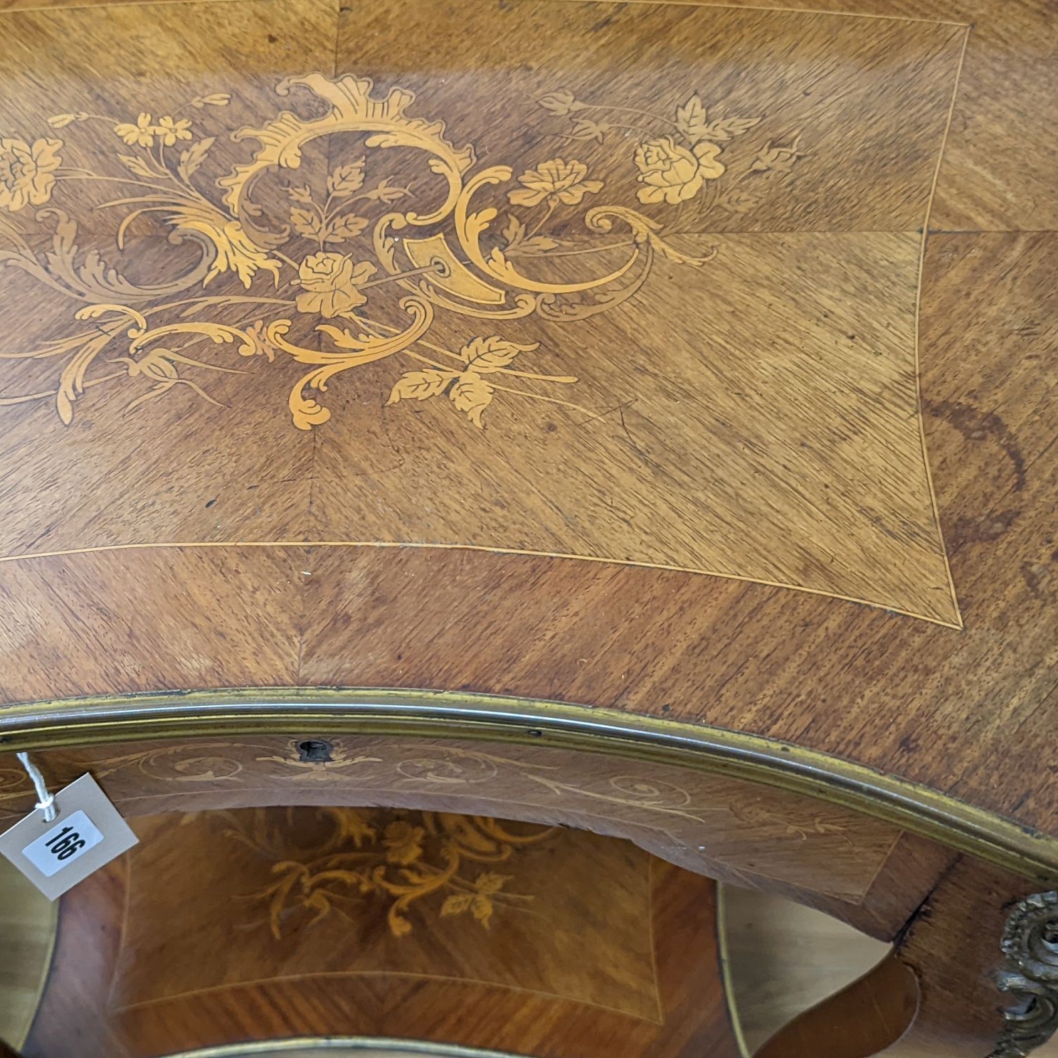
Width of the auction lot tag greater than 6 cm? Yes or no? Answer: No
Let me know the depth of the auction lot tag. Reply in plain English. Answer: It's about 55.1 cm away.
